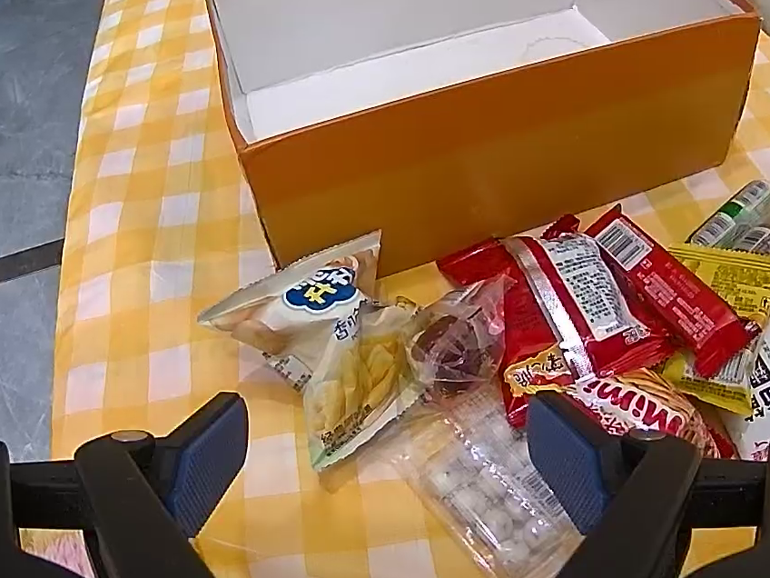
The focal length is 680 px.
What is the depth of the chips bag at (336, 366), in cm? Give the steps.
Physical span ~ 8.7 cm
Edge pixels: (284, 269), (373, 435)
Span in the image = sqrt((373 - 284)**2 + (435 - 269)**2) = 188 px
Depth = focal length * physical span / span in the image = 680 * 8.7 / 188 = 31.5 cm
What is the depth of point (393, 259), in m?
0.37
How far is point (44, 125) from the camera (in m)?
1.26
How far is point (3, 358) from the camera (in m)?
0.88
